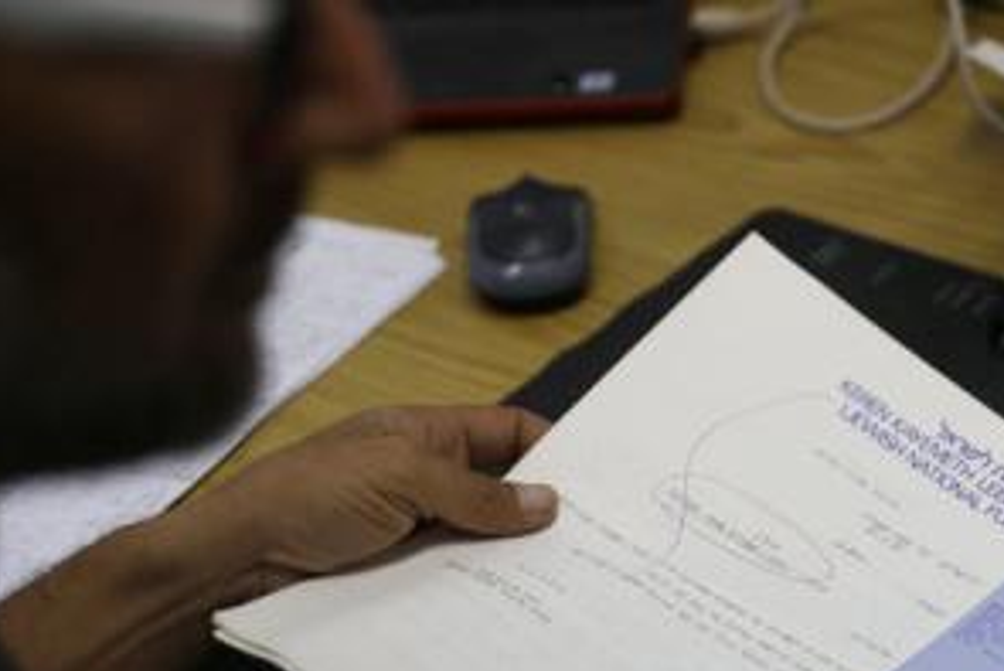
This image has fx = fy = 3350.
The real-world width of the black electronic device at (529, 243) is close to six centimetres.
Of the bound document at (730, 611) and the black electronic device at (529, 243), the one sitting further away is the black electronic device.
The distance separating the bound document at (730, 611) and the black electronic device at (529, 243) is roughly thirty centimetres.
